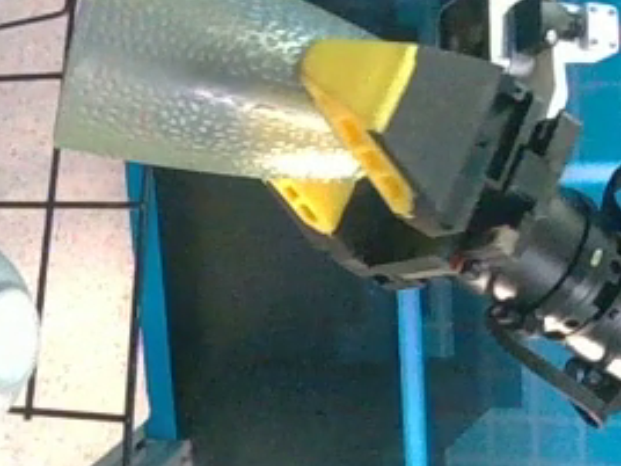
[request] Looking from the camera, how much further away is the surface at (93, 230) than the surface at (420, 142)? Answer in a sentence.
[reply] Measured from the camera, the surface at (93, 230) sits behind the surface at (420, 142) by 0.360 m.
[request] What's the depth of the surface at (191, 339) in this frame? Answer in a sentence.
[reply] In camera coordinates, the surface at (191, 339) has a depth of 0.795 m.
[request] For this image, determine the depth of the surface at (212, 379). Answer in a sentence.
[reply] The distance from the camera to the surface at (212, 379) is 0.797 m.
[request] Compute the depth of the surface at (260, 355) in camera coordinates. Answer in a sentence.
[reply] By my estimate, the surface at (260, 355) is 0.779 m from the camera.
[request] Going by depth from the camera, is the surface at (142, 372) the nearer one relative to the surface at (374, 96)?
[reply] No.
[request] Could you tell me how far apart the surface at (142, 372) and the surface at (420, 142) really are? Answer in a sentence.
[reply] The distance from the surface at (142, 372) to the surface at (420, 142) is 0.498 m.
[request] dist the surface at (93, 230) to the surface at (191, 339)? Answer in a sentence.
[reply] Going straight from the surface at (93, 230) to the surface at (191, 339) covers 0.173 m.
